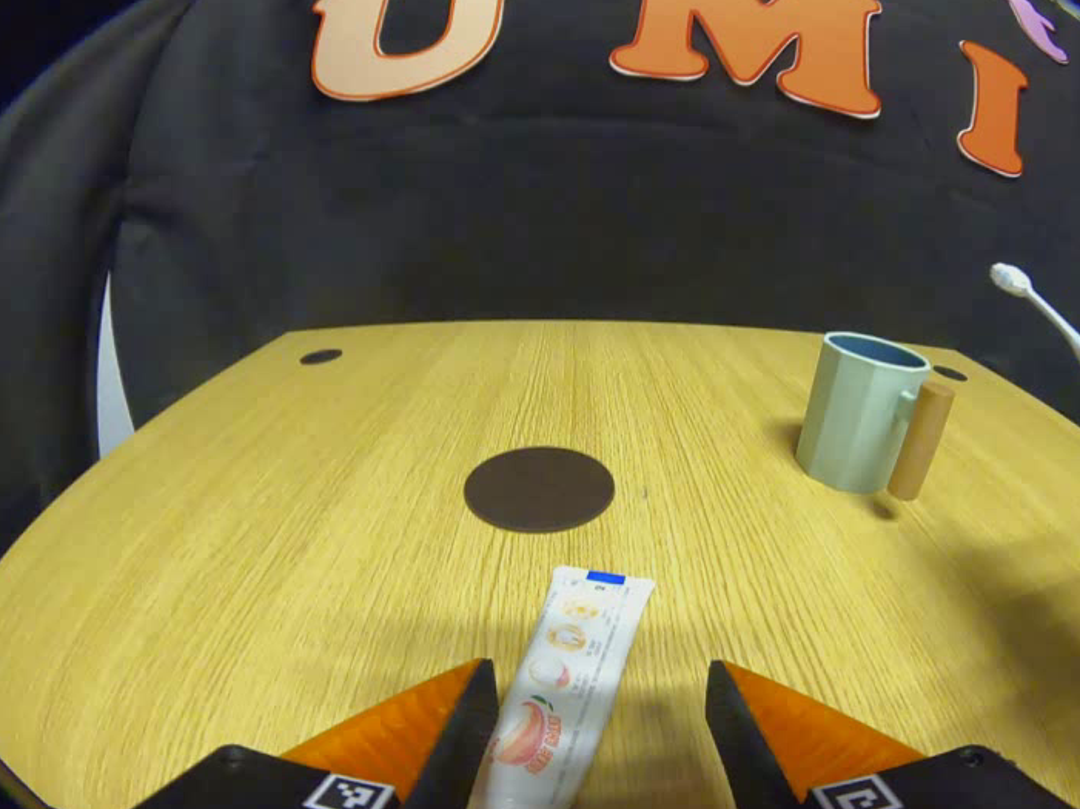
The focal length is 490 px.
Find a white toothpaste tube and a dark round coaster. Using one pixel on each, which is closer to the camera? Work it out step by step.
White toothpaste tube: at (558, 695), depth: about 17.1 cm
Dark round coaster: at (536, 487), depth: about 31.6 cm
Depths: 17.1 < 31.6
Closer: white toothpaste tube
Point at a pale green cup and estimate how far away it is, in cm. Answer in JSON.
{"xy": [872, 372], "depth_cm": 27.6}
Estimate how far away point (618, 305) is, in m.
0.632
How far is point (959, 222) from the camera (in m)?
0.537
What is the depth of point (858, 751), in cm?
8.4
